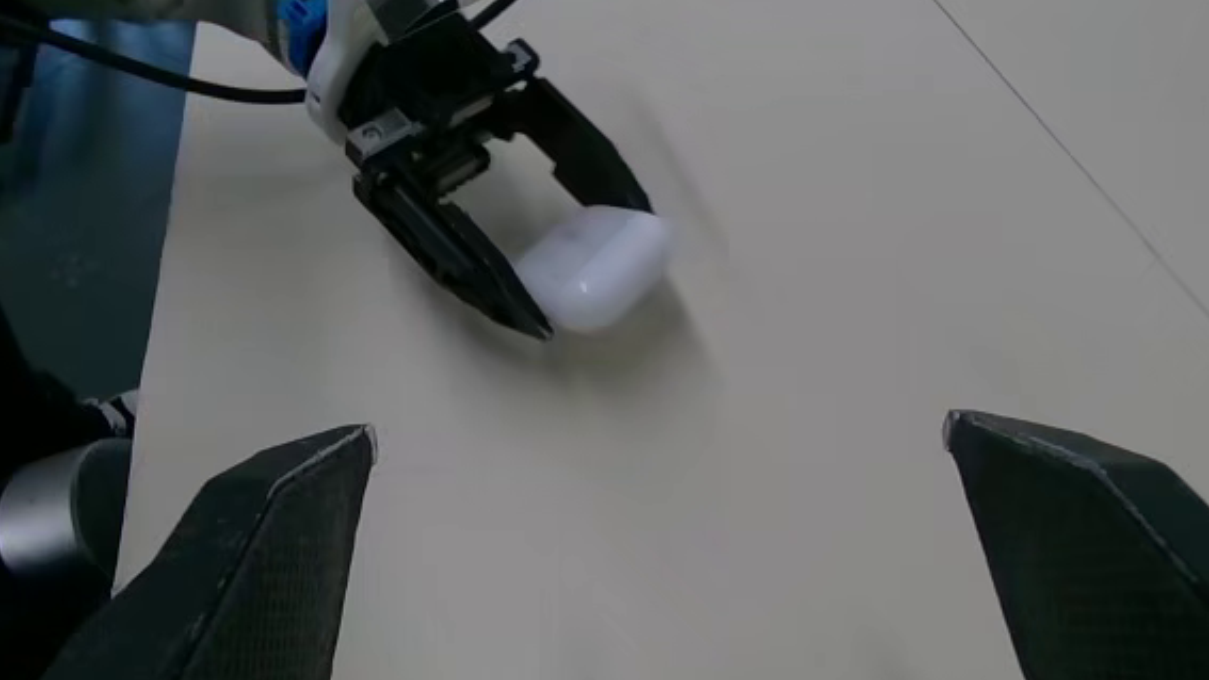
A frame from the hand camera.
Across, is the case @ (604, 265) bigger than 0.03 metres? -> Yes.
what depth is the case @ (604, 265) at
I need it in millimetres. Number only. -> 272
